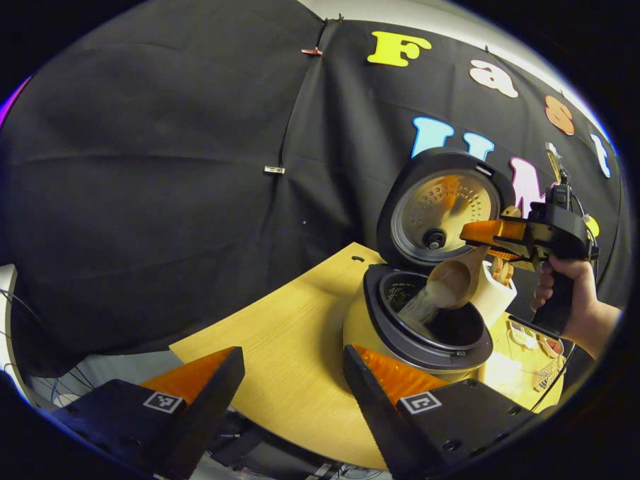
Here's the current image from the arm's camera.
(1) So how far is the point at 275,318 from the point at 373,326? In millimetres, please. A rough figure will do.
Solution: 221
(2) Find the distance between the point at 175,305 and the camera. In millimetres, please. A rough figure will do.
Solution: 703
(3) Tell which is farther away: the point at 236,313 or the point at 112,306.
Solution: point at 112,306
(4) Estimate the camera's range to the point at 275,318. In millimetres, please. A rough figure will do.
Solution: 411
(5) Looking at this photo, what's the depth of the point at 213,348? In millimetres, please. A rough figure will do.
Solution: 290
